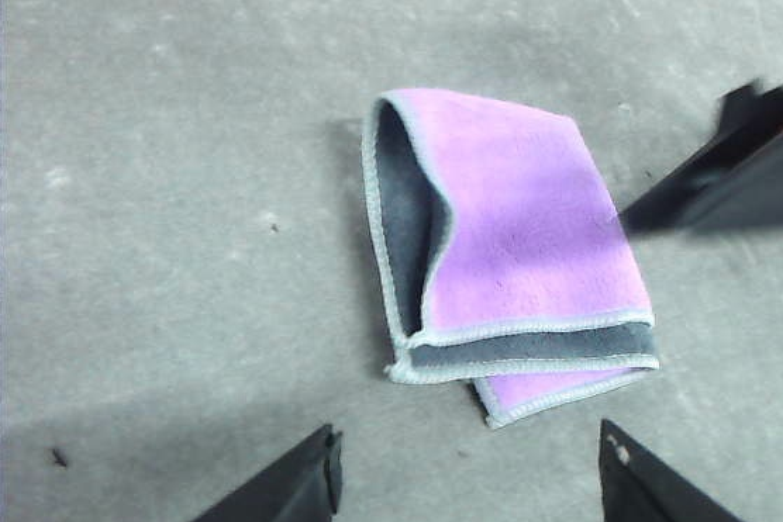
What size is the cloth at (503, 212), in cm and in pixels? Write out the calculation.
Physical span ~ 14.5 cm
Opposite edges: (490, 100), (528, 412)
Span in the image = sqrt((528 - 490)**2 + (412 - 100)**2) = 314 px
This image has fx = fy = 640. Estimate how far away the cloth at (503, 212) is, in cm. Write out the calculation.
Distance = focal length * physical span / span in the image = 640 * 14.5 / 314 = 29.6 cm
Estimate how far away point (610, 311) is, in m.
0.28
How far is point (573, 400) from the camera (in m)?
0.29
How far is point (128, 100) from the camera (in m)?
0.27
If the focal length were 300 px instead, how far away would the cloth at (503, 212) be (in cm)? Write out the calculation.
Distance = focal length * physical span / span in the image = 300 * 14.5 / 314 = 13.9 cm
